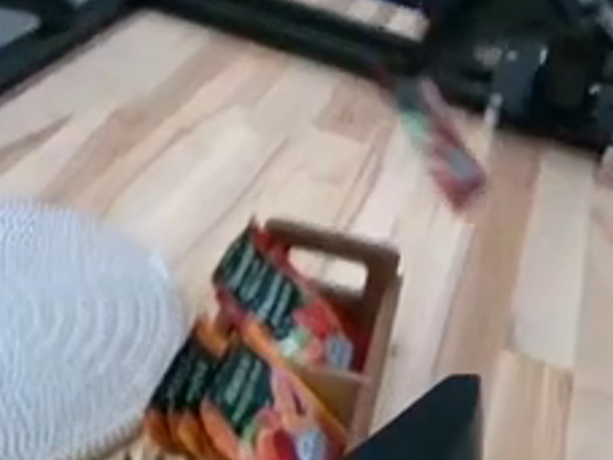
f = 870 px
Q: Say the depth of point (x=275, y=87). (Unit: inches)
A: about 28.0 in
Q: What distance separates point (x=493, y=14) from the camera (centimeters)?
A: about 35.2 cm
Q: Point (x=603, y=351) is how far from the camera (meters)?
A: about 0.504 m
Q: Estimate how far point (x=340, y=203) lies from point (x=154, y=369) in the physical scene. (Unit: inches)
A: about 8.0 in
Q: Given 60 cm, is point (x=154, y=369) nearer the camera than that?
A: yep
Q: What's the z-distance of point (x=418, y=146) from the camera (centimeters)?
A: about 67.4 cm
